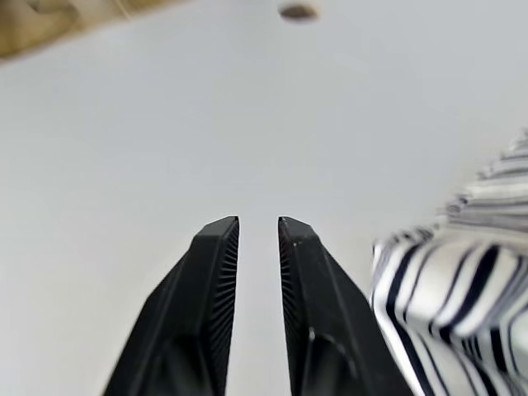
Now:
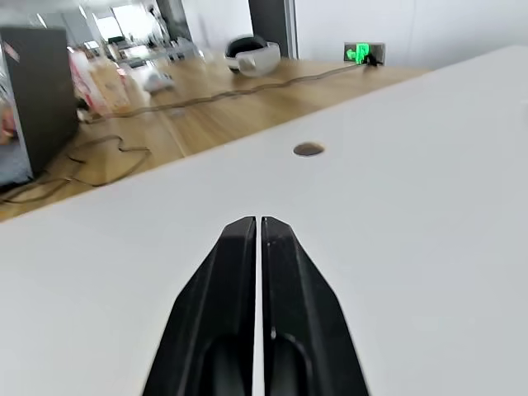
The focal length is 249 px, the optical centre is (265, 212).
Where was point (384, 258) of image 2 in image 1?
[390, 150]
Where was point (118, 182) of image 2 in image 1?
[33, 48]
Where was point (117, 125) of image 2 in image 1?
out of view
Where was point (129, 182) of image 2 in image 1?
[47, 48]
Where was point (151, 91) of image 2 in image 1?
out of view
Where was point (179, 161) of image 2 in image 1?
[116, 19]
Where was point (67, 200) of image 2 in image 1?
out of view
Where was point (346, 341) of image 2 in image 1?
on the gripper
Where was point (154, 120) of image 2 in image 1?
out of view
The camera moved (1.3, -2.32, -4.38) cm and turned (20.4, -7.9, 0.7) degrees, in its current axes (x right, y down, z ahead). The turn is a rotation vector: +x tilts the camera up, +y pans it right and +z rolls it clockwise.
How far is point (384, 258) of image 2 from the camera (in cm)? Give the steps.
Same point in image 1: (390, 150)
Lens distortion: small
Without the rotation = (390, 150) rotated by (-20.4, 7.9, -0.7) degrees = (432, 237)
Parallax in x = 432 − 384 = 48 px
Pixels from centre = 432 − 265 = 167 px
Depth = (focal length × move right − pixels from centre × move ahead) / parallax = (249 × 1.3 − 167 × (-4.38)) / 48 = (323.7 − (-731.46)) / 48 = 1055.16 / 48 = 22.0 cm
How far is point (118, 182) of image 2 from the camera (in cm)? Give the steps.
Same point in image 1: (33, 48)
Lens distortion: too large to triangulate
Estimated depth ≈ 41.6 cm
